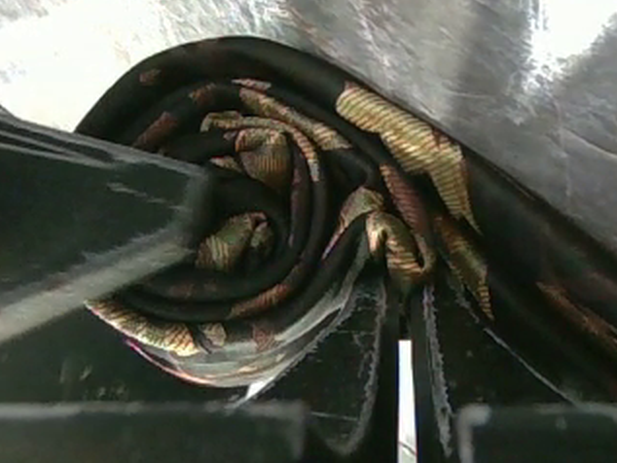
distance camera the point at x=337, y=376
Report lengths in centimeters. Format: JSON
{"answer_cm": 8.8}

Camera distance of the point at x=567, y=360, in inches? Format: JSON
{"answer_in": 4.7}

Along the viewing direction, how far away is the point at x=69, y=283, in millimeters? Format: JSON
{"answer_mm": 108}

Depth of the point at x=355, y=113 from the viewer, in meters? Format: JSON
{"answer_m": 0.127}

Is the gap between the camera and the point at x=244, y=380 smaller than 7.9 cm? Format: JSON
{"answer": false}

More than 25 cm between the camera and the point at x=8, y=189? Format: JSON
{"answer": false}

